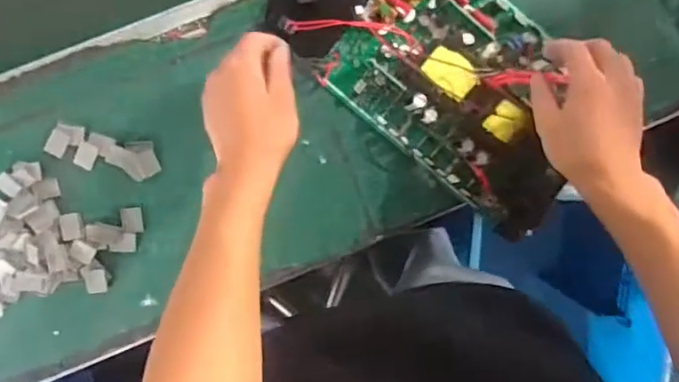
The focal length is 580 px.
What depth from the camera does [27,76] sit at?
53.9cm

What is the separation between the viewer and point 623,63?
0.472 meters

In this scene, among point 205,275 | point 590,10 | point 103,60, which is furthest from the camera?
point 590,10

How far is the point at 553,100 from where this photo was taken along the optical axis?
0.486 metres

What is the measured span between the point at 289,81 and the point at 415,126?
15.5 cm

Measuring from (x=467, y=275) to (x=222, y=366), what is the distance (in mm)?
343

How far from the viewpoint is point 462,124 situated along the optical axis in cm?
57.6

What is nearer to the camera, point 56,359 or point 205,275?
point 205,275

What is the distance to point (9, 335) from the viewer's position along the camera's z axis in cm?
57.8

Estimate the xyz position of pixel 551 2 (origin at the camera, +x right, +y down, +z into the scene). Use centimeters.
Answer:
(23.2, -20.7, 60.7)

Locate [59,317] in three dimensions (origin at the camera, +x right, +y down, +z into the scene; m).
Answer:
(-0.270, 0.121, 0.577)

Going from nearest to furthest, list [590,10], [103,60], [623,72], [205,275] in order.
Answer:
[205,275] → [623,72] → [103,60] → [590,10]

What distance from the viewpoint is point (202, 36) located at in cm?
55.0

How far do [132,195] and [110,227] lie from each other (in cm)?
3.7

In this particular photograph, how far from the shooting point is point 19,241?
1.824ft

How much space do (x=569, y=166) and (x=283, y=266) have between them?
0.956ft

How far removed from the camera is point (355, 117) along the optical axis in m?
0.576

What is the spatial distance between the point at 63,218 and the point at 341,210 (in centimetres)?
26.7

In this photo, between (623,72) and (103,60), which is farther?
(103,60)

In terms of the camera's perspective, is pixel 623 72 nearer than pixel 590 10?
Yes

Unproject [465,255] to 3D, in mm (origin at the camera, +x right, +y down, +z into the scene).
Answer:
(233, 116, 1060)

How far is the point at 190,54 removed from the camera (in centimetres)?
54.8

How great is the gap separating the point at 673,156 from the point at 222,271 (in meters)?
1.304
